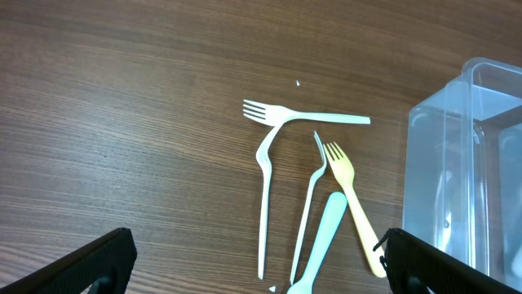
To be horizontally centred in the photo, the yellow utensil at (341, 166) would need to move left.
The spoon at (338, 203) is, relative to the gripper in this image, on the right.
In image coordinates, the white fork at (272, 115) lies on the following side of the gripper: right.
